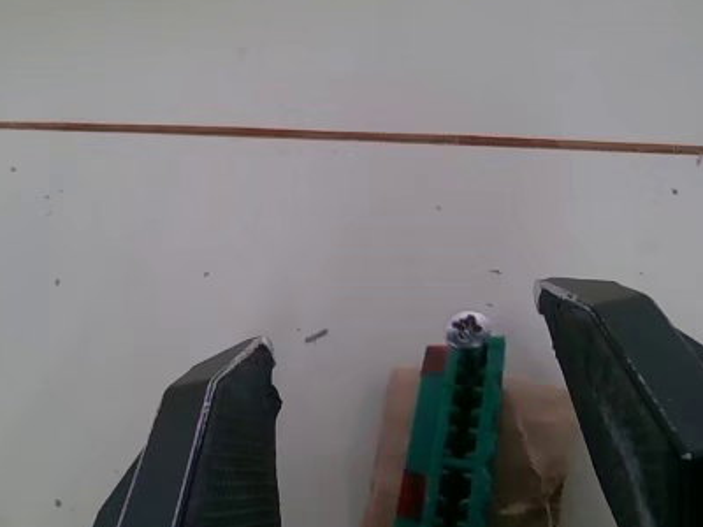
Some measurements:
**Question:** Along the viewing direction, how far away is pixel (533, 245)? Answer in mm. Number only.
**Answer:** 128

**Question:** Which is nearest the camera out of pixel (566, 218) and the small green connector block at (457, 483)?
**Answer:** small green connector block at (457, 483)

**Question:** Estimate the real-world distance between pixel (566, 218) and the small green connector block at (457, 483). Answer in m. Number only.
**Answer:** 0.059

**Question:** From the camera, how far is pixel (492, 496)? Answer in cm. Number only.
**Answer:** 9.5

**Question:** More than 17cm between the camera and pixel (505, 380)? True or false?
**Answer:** False.

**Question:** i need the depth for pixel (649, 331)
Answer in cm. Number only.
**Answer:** 7.4

